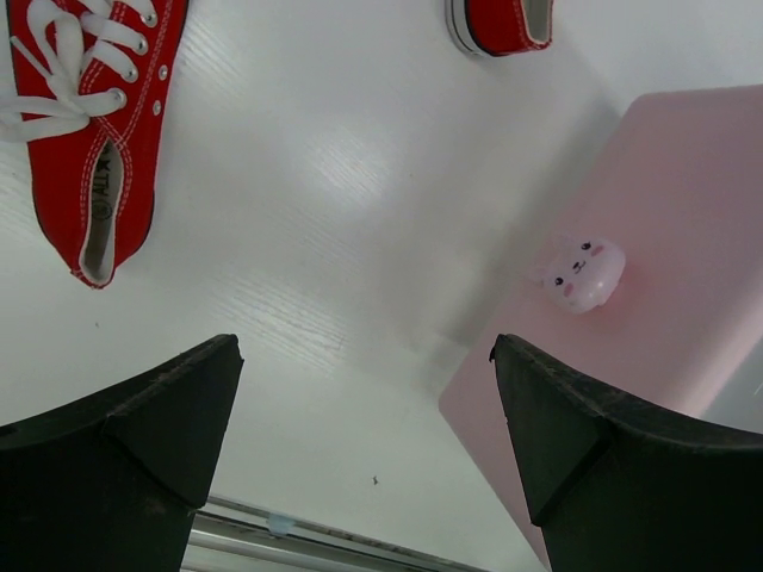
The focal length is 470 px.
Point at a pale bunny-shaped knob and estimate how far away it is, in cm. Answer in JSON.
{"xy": [581, 279], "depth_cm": 28.6}
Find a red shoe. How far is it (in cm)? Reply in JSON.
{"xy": [494, 29], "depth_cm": 30.9}
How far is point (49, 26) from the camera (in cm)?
20.6
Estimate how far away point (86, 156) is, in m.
0.25
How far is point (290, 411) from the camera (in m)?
0.42
